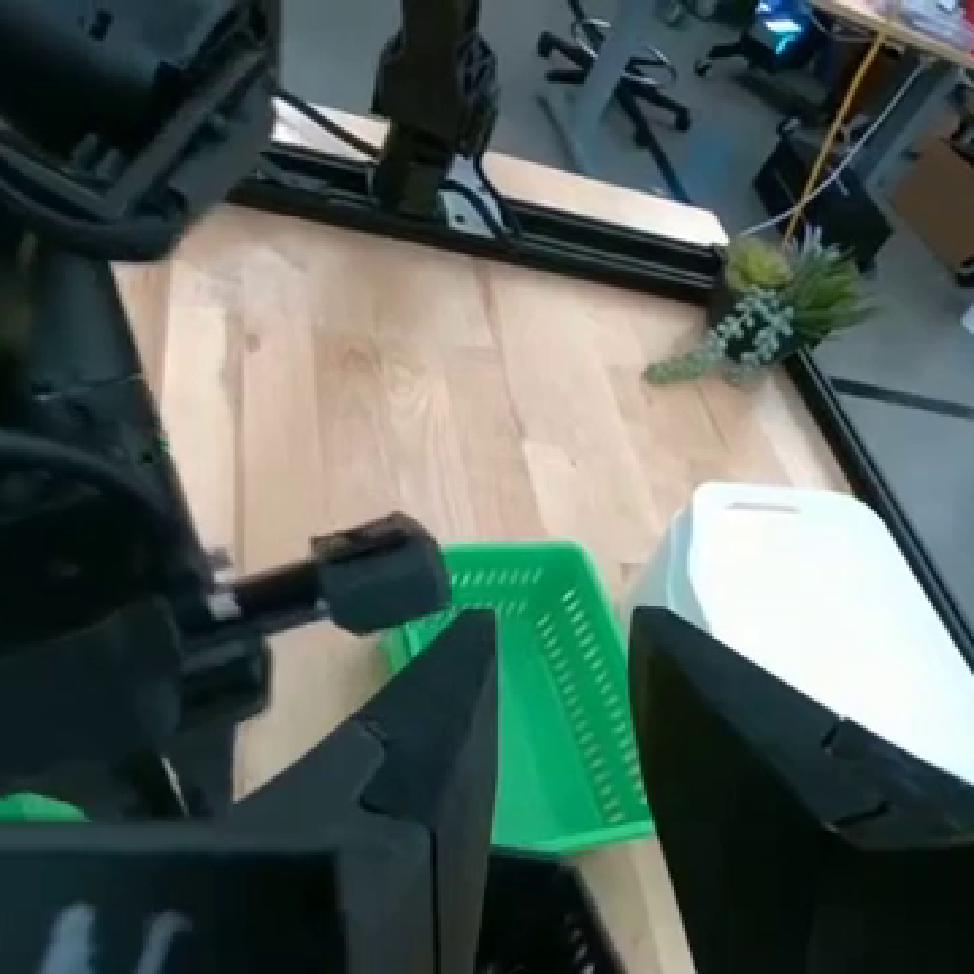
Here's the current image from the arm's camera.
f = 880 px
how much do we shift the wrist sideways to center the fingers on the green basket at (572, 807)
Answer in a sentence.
It's 0.034 metres right.
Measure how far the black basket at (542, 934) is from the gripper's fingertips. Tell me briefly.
0.262 metres away.
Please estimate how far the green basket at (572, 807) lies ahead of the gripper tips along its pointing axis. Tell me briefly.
About 0.244 metres.
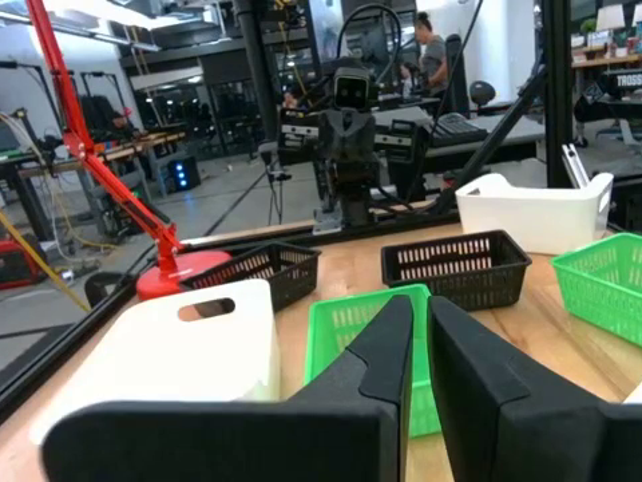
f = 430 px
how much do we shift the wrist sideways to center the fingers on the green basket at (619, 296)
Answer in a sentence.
It's 0.199 metres right.
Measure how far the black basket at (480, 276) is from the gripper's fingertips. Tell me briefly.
0.359 metres away.
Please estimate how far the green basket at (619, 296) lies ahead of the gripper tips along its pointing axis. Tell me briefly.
About 0.237 metres.
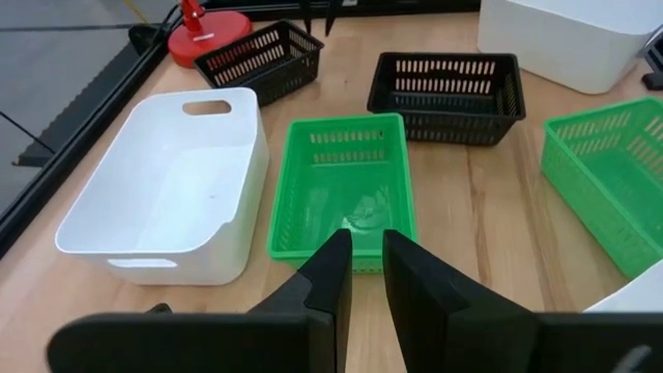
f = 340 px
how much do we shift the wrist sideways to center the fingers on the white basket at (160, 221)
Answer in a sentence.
It's 0.201 metres left.
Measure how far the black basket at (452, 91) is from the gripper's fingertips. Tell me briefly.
0.378 metres away.
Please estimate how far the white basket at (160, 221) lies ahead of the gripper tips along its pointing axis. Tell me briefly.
About 0.233 metres.
